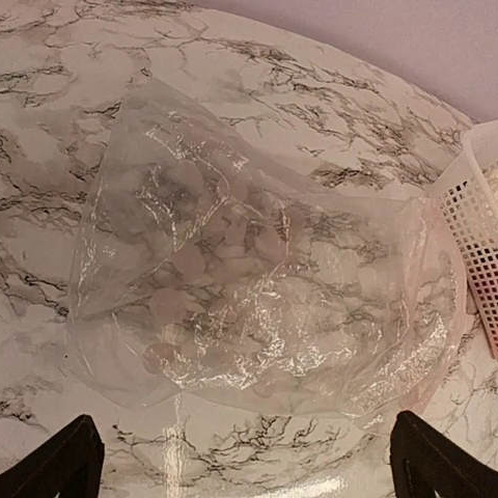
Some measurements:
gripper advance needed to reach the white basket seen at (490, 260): 10.2 inches
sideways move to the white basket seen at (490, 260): Right by 11.8 inches
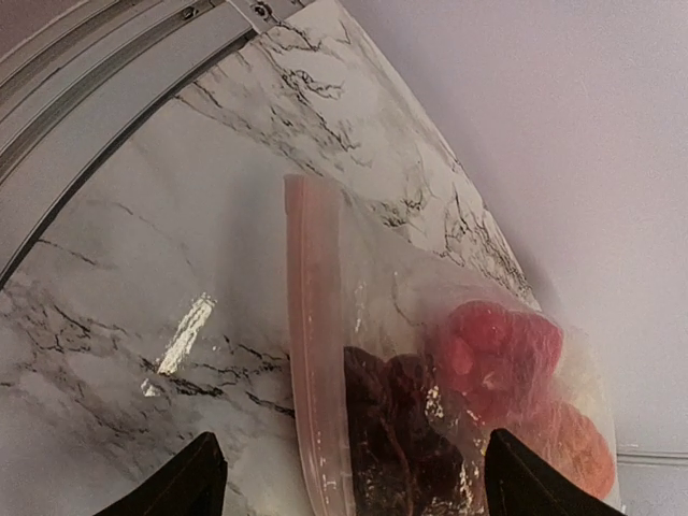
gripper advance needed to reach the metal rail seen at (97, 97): 2.2 inches
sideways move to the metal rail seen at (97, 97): Left by 3.7 inches
